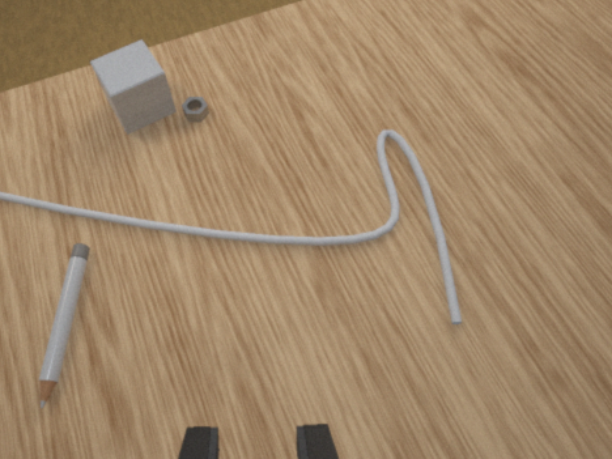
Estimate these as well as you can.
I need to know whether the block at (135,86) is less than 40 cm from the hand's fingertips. yep
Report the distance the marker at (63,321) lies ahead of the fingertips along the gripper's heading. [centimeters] 15.9 cm
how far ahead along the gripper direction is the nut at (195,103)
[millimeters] 302 mm
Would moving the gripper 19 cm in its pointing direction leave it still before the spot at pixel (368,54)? yep
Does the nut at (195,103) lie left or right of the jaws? left
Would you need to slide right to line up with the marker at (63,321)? nope
